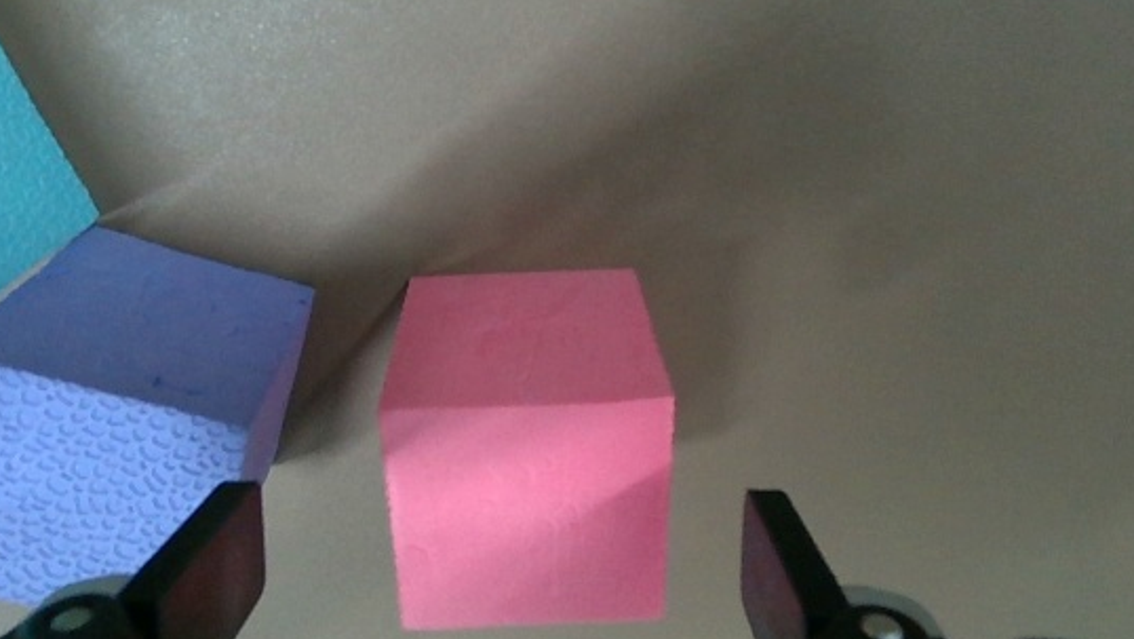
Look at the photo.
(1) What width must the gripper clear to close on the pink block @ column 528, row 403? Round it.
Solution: 6 cm
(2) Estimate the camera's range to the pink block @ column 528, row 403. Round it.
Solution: 16 cm
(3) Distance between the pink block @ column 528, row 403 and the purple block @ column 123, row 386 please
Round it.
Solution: 8 cm
